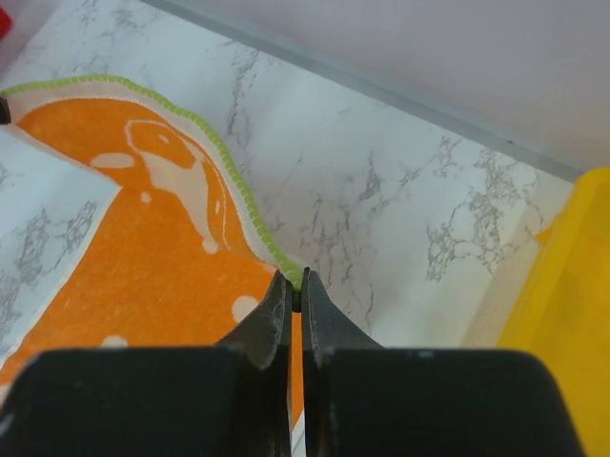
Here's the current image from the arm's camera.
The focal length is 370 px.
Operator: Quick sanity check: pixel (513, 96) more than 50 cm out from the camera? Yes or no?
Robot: no
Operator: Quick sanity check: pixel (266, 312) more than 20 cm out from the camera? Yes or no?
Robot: no
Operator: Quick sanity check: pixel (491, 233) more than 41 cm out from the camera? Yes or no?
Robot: no
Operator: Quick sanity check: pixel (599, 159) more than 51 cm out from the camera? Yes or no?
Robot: no
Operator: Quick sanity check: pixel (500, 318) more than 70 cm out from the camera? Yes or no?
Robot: no
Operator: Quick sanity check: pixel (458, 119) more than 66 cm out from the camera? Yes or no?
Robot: no
